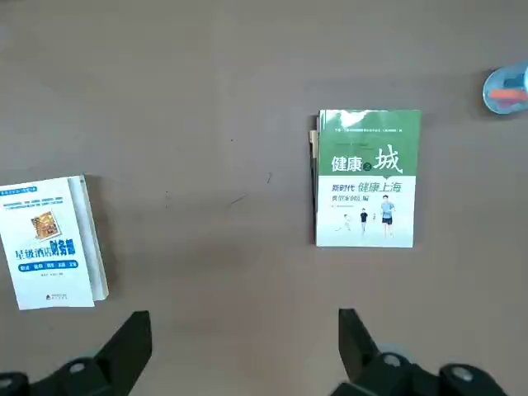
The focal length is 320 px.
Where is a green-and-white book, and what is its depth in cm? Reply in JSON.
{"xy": [365, 176], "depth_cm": 55.3}
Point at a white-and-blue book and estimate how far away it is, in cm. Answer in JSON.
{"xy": [54, 242], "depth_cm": 57.2}
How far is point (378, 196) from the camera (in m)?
0.556
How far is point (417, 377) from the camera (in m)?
0.093
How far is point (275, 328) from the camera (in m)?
0.631
